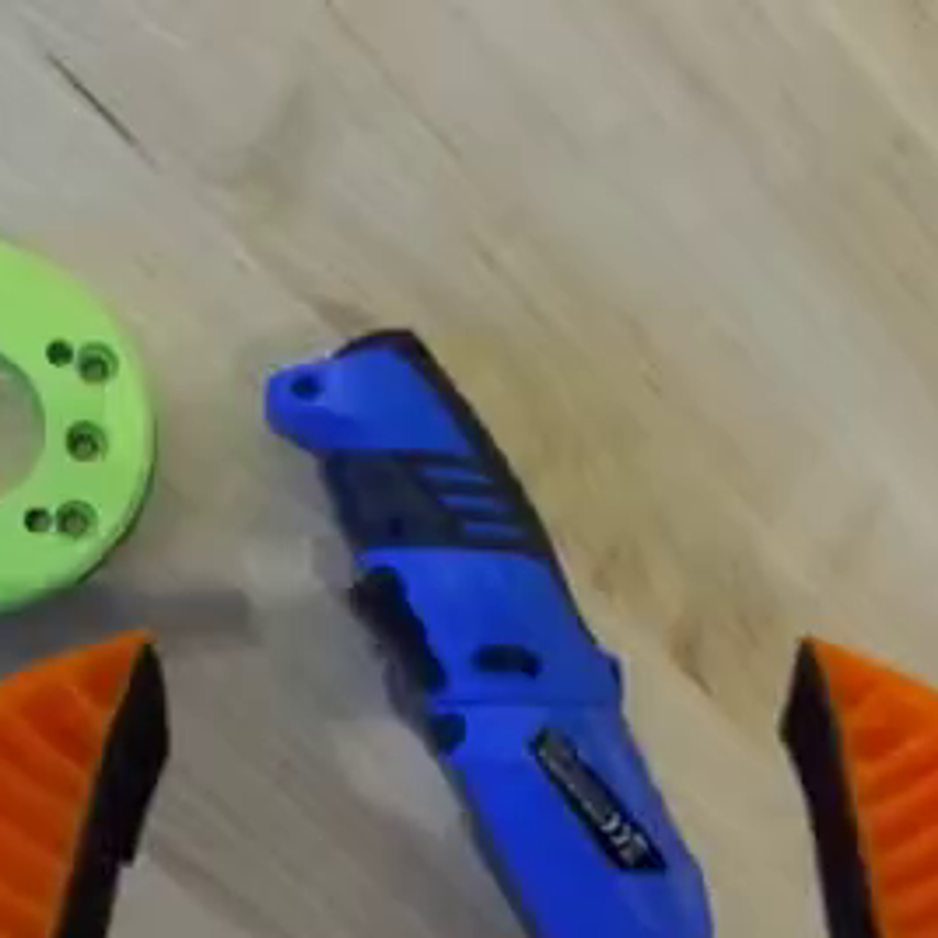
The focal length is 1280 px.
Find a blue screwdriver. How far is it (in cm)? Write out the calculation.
Location: (509, 750)
Opposite edges: (436, 759), (618, 661)
Apparent size = sqrt((618 - 436)**2 + (759 - 661)**2) = 207 px
Physical size ~ 5.2 cm
Distance from the camera = focal length * physical size / apparent size = 1280 * 5.2 / 207 = 32.2 cm
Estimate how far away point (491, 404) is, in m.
0.36
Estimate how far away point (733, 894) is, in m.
0.39
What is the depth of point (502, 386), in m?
0.36
